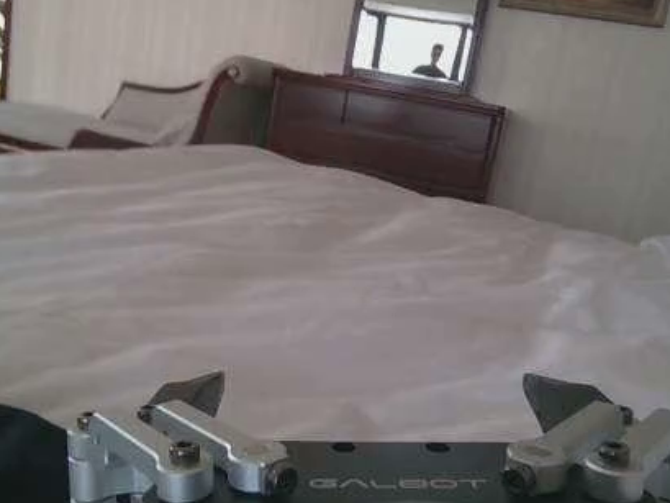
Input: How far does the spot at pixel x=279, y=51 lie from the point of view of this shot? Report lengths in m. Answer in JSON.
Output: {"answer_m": 3.689}
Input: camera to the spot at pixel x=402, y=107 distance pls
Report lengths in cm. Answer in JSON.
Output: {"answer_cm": 304.3}
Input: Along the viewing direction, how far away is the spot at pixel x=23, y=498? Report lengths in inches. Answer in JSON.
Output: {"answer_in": 12.0}
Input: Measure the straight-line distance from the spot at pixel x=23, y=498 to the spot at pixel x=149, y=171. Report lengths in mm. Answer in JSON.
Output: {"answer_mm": 914}
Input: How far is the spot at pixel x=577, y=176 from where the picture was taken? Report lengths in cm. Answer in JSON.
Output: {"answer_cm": 332.2}
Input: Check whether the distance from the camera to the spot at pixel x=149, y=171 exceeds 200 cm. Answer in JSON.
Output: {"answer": false}
